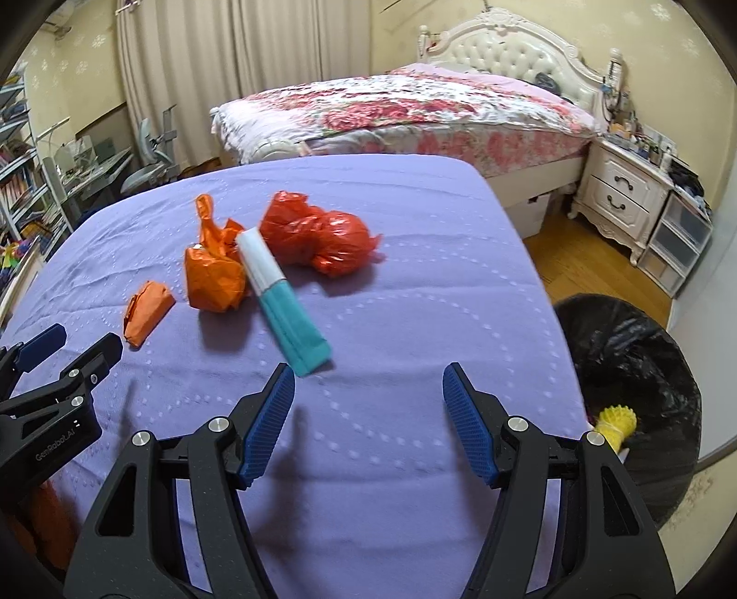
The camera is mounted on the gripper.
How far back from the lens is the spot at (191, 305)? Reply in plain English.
The distance between the lens and the spot at (191, 305) is 140 millimetres.
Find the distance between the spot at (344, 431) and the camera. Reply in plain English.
The distance between the camera and the spot at (344, 431) comes out to 115 millimetres.
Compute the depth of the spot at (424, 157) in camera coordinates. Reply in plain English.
The spot at (424, 157) lies at roughly 328 millimetres from the camera.
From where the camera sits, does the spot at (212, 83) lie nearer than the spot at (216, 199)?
No.
